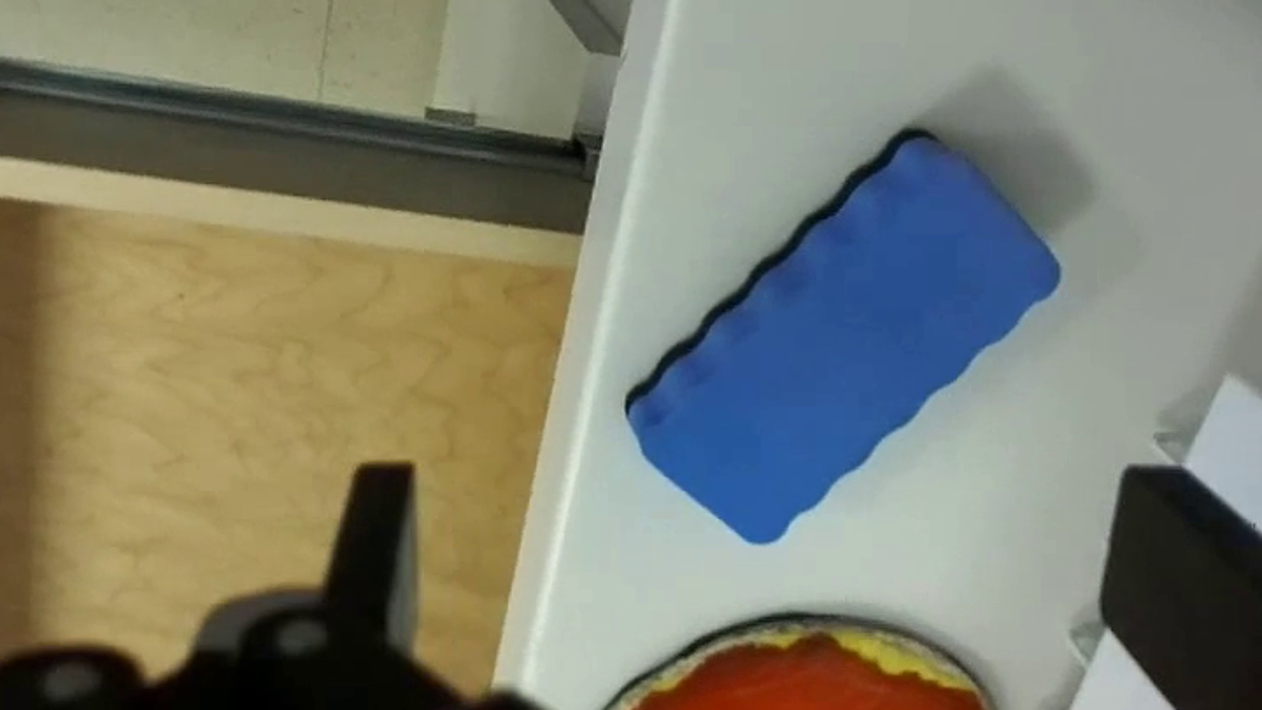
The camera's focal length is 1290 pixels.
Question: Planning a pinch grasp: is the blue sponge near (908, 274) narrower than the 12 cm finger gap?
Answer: Yes

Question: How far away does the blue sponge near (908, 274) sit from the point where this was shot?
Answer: About 31 cm

